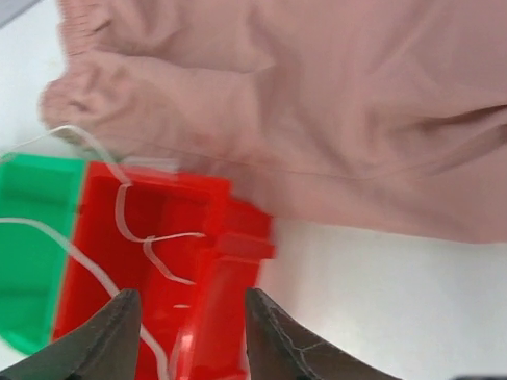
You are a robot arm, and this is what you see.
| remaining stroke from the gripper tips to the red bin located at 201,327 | 1.6 in |
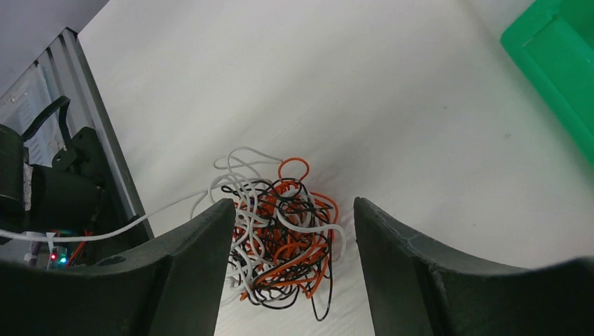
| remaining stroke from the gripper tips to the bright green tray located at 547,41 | 3.0 in |
